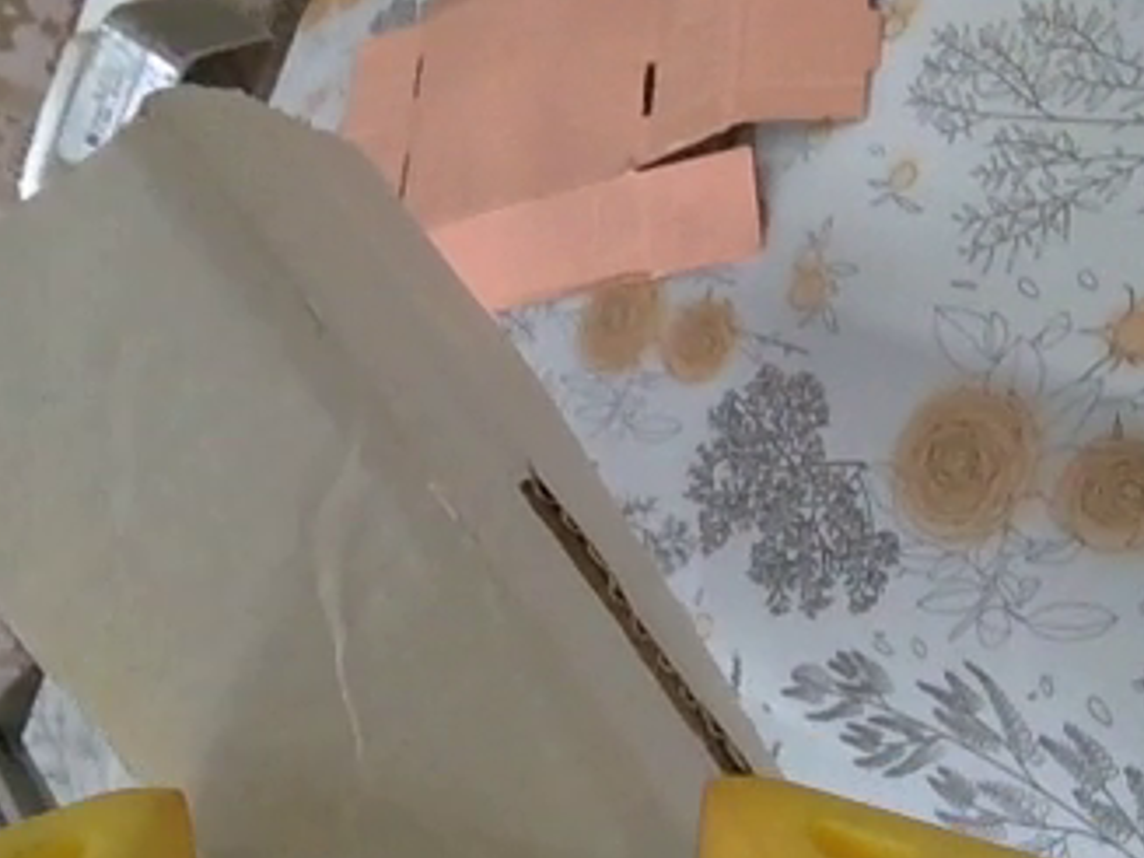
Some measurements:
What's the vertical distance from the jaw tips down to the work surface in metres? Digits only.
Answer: 0.237
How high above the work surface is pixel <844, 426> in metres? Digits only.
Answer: 0.000
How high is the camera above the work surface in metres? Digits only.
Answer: 0.299
